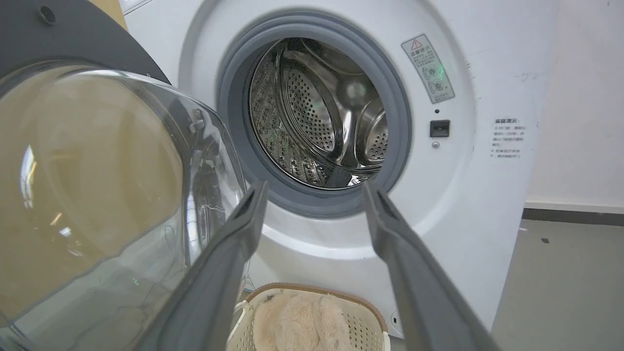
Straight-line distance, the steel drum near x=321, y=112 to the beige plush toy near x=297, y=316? 558 mm.
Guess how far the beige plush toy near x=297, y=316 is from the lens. 449 mm.
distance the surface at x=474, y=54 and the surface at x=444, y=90 48 mm.
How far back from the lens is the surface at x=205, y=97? 435 mm.
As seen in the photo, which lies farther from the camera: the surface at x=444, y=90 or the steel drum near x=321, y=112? The steel drum near x=321, y=112.
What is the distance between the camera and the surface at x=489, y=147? 269 mm.
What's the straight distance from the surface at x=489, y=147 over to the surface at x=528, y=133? 38 mm.
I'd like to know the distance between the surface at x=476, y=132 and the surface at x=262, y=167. 380 mm.
